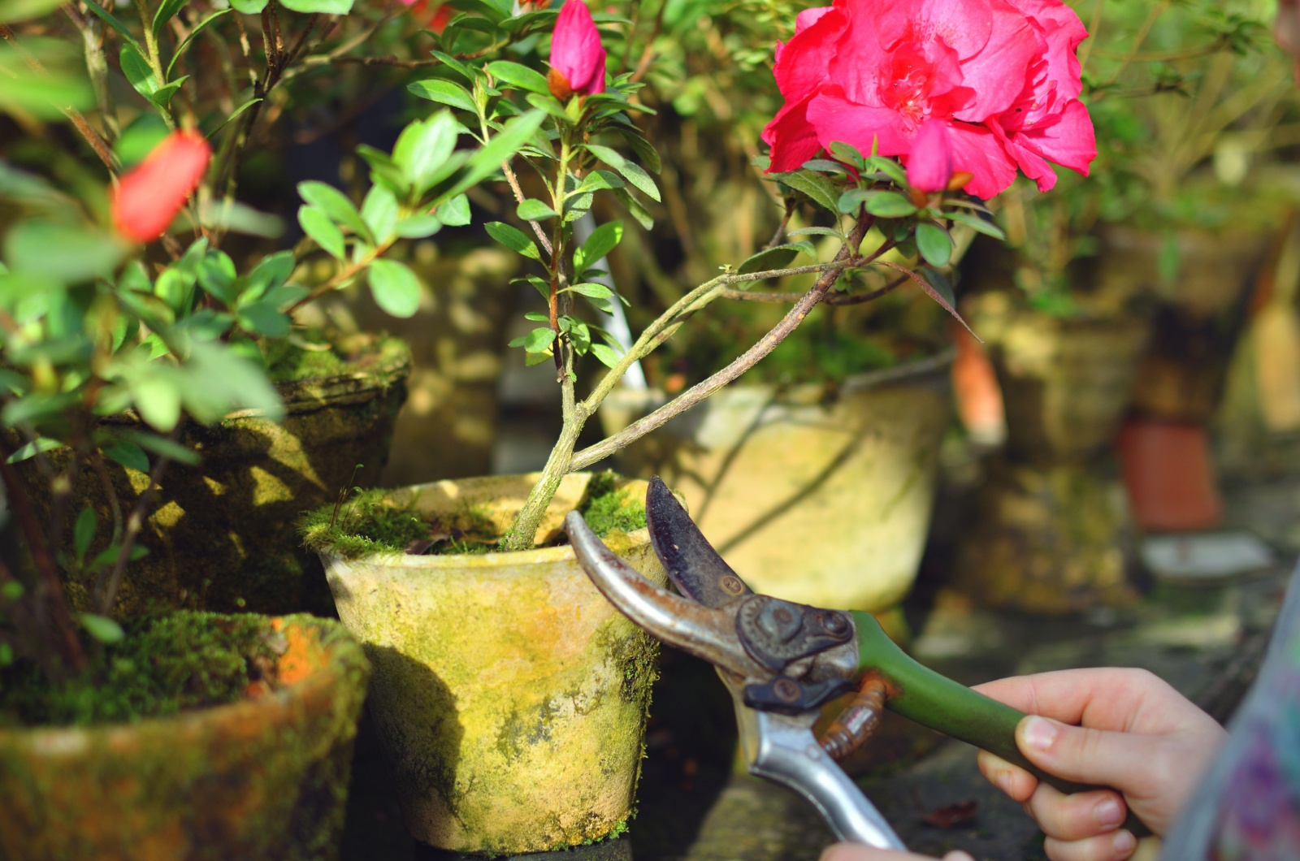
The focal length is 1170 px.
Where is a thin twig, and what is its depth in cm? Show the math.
Position in the image: (734, 367)
Endpoints: (569, 469), (871, 222)
Size in the image = √((871 - 569)² + (469 - 222)²) = 390 px
Real size ≈ 12.6 cm
Depth = focal length · real size / size in the image = 1170 · 12.6 / 390 = 37.8 cm
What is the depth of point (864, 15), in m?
0.36
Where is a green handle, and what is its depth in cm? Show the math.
Position in the image: (952, 707)
Endpoints: (853, 620), (1141, 837)
Size in the image = √((1141 - 853)² + (837 - 620)²) = 361 px
Real size ≈ 11.1 cm
Depth = focal length · real size / size in the image = 1170 · 11.1 / 361 = 36.0 cm
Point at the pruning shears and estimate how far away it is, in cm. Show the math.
Position in the image: (792, 668)
Endpoints: (565, 521), (1147, 832)
Size in the image = √((1147 - 565)² + (832 - 521)²) = 660 px
Real size ≈ 19.6 cm
Depth = focal length · real size / size in the image = 1170 · 19.6 / 660 = 34.7 cm
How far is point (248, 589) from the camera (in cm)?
43.4
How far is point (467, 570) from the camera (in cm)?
35.4
